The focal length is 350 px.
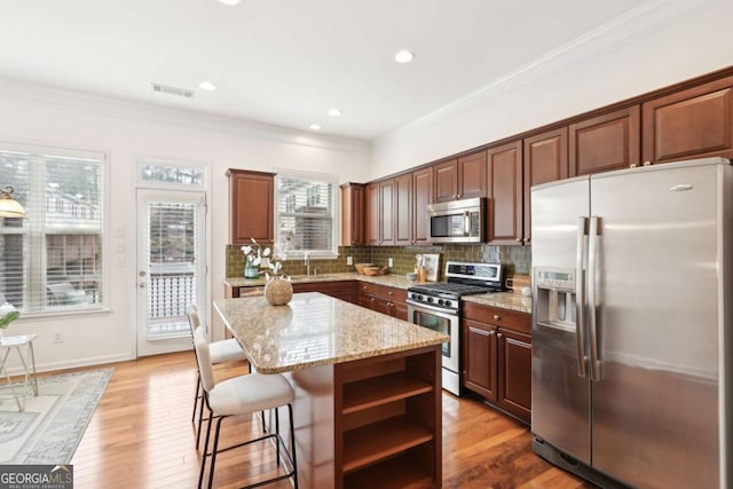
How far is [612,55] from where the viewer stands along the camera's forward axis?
275 cm

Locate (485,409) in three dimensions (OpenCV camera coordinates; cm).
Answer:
(101, 140, 301)

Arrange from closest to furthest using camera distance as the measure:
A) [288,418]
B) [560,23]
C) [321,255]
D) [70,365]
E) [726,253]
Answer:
[726,253]
[288,418]
[560,23]
[70,365]
[321,255]

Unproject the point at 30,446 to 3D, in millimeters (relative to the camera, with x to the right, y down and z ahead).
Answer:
(-2267, 1360, 2391)

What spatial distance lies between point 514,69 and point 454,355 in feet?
8.99

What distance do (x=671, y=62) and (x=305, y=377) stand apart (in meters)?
3.16

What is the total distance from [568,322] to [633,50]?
210cm

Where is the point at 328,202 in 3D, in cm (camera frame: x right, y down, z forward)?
(-60, -67, 557)

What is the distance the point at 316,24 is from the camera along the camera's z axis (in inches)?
105

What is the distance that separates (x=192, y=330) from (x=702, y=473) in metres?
2.68

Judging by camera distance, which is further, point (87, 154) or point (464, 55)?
point (87, 154)

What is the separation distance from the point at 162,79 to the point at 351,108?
2031mm

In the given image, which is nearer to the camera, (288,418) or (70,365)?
(288,418)

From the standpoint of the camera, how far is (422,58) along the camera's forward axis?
3.17 m

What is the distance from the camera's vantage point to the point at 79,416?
9.33ft

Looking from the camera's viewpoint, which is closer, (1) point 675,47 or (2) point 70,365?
(1) point 675,47

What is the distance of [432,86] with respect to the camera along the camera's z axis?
3730 mm

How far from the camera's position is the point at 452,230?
146 inches

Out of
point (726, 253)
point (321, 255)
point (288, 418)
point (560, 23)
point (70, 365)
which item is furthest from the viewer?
point (321, 255)

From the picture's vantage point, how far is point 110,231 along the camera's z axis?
4160mm

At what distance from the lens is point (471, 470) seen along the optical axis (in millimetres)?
2203

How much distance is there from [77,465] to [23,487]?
25 centimetres

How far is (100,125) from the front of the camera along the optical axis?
4086 mm
